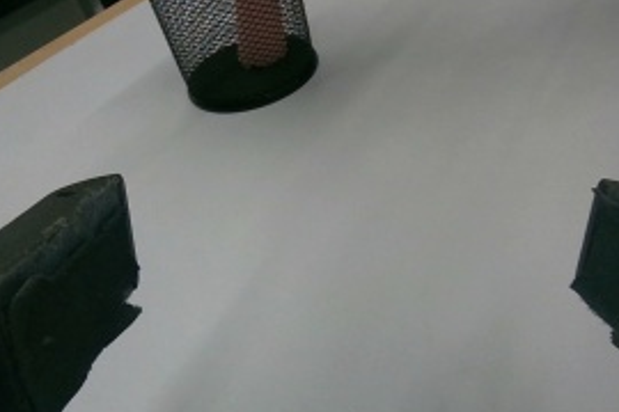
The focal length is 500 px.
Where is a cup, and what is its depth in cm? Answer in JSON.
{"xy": [234, 24], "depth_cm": 27.1}
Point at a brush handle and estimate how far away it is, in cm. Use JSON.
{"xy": [257, 3], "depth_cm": 26.7}
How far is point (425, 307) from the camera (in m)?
0.168
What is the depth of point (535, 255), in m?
0.174
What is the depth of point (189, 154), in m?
0.266
